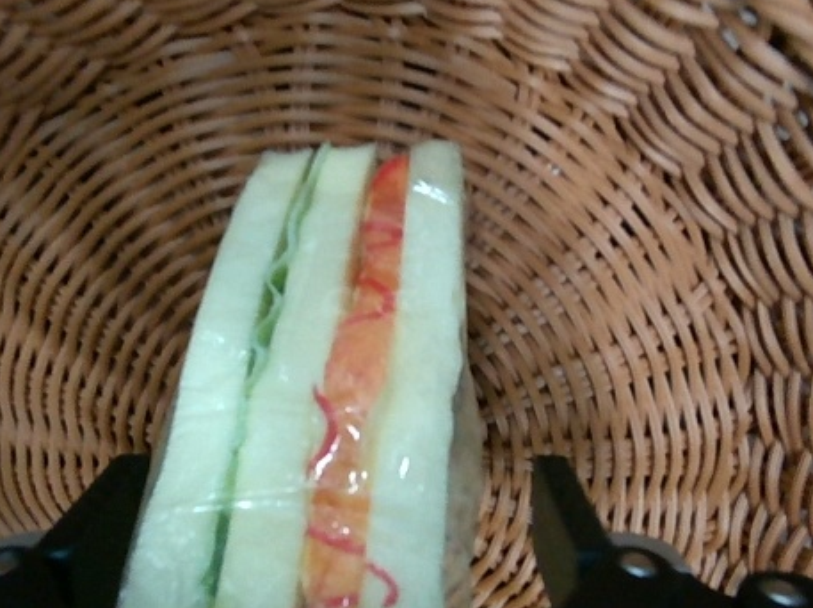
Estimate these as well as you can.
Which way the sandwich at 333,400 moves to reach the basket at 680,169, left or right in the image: right.
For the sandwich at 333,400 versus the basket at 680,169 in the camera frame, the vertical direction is down.
